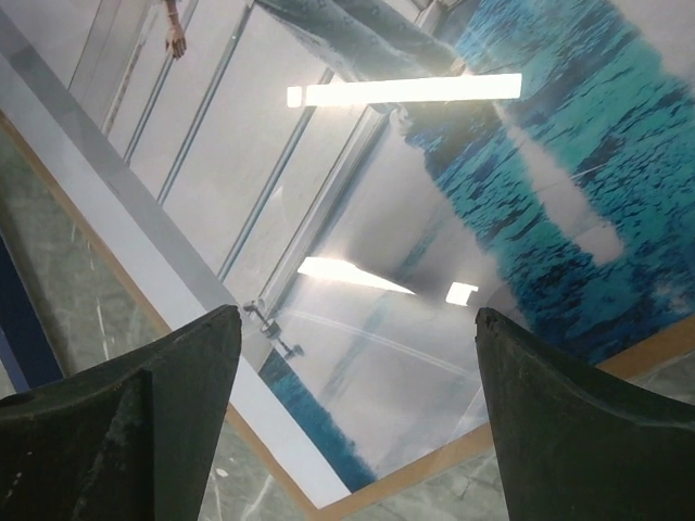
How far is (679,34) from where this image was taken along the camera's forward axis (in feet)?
0.352

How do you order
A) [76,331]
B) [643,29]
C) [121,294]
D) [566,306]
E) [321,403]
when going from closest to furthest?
1. [643,29]
2. [566,306]
3. [321,403]
4. [121,294]
5. [76,331]

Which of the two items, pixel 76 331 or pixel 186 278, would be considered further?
pixel 76 331

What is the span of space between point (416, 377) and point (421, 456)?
0.037 meters

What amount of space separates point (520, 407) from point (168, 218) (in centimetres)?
17.2

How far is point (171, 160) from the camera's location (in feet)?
0.664

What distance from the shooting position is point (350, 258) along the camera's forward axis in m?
0.174

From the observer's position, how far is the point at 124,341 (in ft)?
0.883

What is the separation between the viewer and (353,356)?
18.8cm

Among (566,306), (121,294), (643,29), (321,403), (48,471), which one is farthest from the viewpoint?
(121,294)

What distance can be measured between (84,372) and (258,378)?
0.128 metres

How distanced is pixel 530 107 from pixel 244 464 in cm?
22.0

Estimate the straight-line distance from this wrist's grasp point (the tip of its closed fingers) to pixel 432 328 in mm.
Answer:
33

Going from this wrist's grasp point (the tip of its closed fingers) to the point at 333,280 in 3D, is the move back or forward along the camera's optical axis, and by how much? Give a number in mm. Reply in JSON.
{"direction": "forward", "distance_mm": 31}

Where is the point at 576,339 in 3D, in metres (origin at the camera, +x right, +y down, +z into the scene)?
(0.070, 0.024, 0.140)

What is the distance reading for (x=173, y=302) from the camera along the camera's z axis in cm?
23.4

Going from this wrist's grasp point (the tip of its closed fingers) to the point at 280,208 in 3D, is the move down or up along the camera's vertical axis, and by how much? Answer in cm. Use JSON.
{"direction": "up", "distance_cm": 3.8}

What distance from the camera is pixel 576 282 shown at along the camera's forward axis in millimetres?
136

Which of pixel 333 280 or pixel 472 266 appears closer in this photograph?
pixel 472 266

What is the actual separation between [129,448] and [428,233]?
105 millimetres

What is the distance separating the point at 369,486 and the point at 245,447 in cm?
7.2

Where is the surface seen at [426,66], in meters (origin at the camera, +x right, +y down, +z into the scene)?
(0.024, -0.058, 0.140)

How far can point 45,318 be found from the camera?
30.5 cm

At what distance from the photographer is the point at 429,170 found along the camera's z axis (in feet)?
0.488

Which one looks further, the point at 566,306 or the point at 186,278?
the point at 186,278

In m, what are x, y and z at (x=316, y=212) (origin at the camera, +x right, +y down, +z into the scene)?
(-0.011, -0.018, 0.175)

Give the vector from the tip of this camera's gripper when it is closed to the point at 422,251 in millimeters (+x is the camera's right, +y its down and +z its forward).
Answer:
(23, -21, 9)
